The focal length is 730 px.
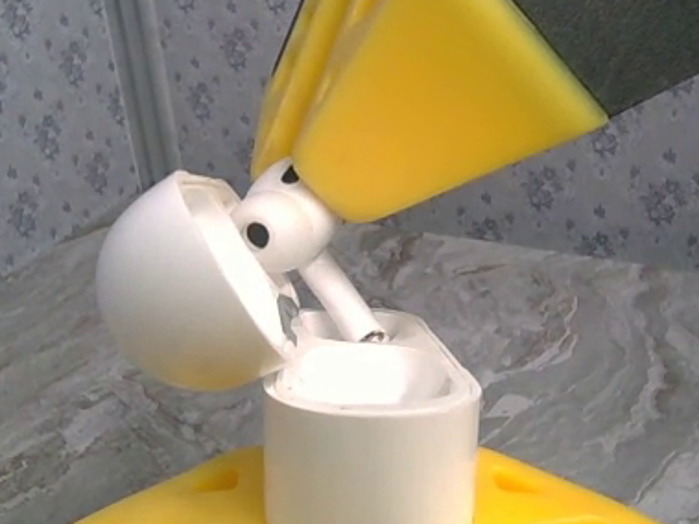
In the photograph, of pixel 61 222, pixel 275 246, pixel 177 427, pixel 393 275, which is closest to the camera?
pixel 275 246

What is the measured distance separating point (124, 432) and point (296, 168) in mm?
447

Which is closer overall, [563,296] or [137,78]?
[563,296]

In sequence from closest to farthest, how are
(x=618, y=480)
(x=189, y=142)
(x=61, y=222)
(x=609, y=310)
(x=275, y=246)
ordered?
(x=275, y=246), (x=618, y=480), (x=609, y=310), (x=61, y=222), (x=189, y=142)

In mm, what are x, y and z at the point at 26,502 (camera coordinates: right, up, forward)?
(-200, -149, 454)

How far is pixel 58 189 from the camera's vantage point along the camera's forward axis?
2.597 feet

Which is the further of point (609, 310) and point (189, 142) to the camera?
point (189, 142)

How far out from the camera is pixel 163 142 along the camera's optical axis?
90.0 centimetres

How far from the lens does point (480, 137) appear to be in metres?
0.096

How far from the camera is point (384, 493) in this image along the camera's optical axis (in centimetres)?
7.1

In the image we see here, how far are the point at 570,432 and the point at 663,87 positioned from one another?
417 mm

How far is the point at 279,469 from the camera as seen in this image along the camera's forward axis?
0.247 feet

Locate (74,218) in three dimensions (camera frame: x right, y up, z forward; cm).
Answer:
(-31.2, 5.0, 82.1)

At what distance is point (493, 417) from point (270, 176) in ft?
1.374

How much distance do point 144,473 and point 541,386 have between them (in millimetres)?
277

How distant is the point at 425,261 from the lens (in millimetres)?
687

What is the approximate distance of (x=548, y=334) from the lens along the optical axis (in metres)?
0.572

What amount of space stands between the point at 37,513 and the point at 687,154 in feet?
1.977

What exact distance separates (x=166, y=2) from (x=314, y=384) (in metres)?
0.823

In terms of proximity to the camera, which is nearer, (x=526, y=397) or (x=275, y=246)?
(x=275, y=246)

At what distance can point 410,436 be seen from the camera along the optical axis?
0.230 feet

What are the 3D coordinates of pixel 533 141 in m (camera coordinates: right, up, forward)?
(0.024, 0.016, 0.095)

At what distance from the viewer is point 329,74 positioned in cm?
10.5
